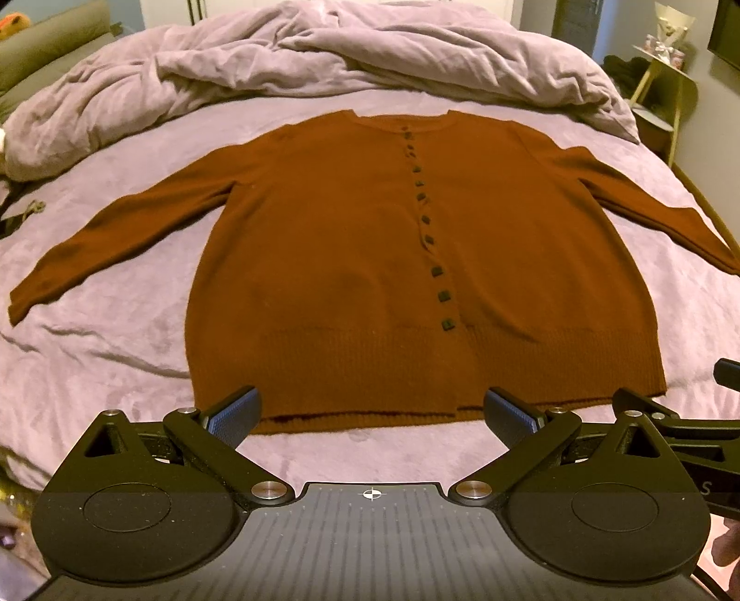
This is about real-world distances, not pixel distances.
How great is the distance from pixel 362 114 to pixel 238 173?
0.890ft

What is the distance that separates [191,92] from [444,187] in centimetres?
68.7

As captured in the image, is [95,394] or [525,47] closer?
[95,394]

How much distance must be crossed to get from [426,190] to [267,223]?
7.44 inches

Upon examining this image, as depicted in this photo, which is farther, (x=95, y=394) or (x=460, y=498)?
(x=95, y=394)

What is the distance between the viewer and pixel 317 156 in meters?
0.460

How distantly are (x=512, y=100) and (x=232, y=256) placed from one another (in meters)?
0.666

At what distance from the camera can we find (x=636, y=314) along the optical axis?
0.915 feet

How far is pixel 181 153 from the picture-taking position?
526 mm

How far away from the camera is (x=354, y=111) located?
591 millimetres

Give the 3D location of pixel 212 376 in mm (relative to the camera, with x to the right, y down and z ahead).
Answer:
(-128, 61, 258)

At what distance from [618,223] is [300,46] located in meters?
0.744

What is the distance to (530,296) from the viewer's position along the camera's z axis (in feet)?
0.972

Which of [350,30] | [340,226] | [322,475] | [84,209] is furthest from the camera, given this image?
[350,30]

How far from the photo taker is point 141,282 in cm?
33.2

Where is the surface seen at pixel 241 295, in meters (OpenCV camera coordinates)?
(-0.118, -0.005, 0.306)

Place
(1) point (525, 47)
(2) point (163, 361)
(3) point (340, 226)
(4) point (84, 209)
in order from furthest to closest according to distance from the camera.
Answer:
(1) point (525, 47)
(4) point (84, 209)
(3) point (340, 226)
(2) point (163, 361)

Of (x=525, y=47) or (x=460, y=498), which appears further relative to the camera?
(x=525, y=47)

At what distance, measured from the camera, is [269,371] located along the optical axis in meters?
0.260

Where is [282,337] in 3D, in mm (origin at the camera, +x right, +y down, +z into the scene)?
(-71, 30, 275)

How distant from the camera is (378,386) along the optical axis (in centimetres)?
25.6

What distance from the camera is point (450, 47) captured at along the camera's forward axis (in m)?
0.577

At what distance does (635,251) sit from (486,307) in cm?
25.9
